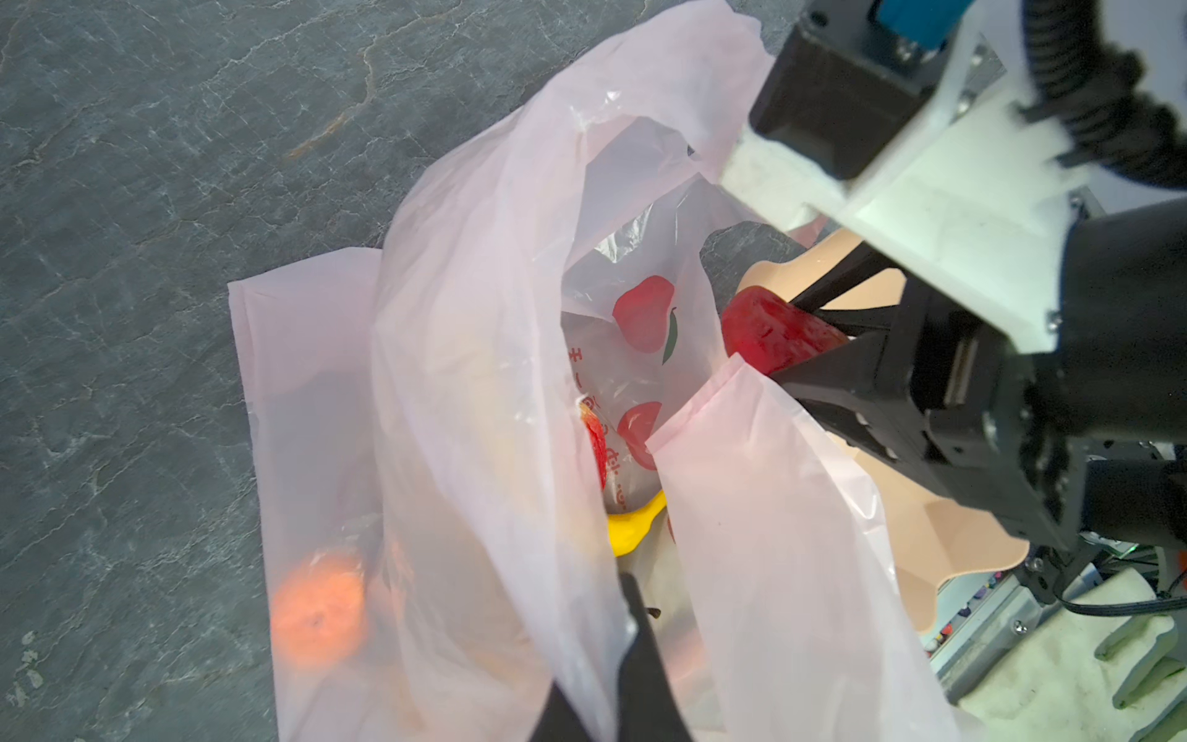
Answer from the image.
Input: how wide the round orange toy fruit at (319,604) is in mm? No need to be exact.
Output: 56 millimeters.
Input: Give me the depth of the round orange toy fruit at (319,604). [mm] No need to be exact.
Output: 265 millimeters.
